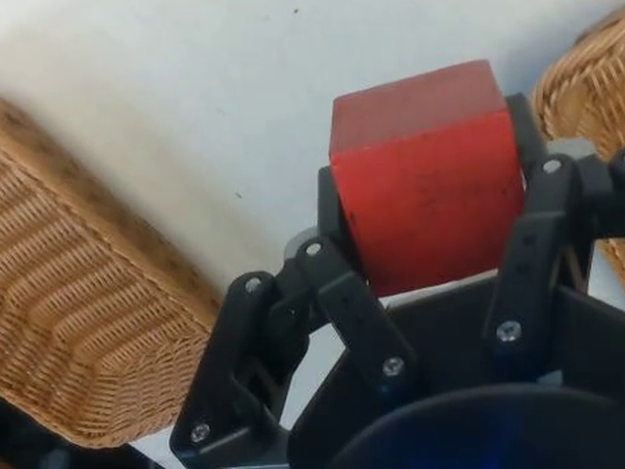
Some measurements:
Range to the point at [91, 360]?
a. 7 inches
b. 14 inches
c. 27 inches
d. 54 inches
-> c. 27 inches
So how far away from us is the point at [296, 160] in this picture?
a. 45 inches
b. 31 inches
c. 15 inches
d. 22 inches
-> d. 22 inches
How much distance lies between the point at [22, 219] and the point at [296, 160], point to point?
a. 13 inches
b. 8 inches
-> b. 8 inches
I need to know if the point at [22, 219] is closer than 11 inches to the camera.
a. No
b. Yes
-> a. No
